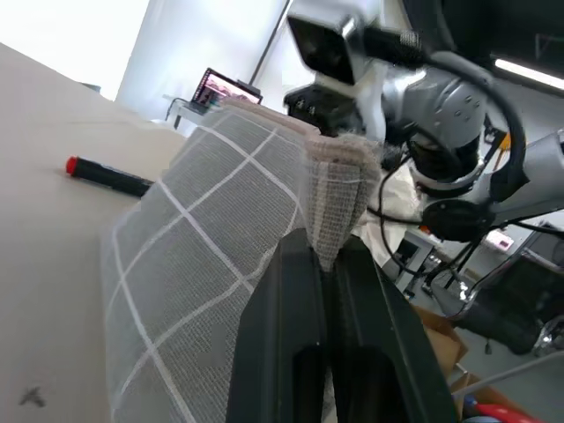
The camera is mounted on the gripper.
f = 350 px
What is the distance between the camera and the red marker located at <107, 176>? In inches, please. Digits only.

12.4

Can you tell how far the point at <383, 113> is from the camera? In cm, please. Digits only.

23.5

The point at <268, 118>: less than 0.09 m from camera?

No.

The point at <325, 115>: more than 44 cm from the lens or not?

No.

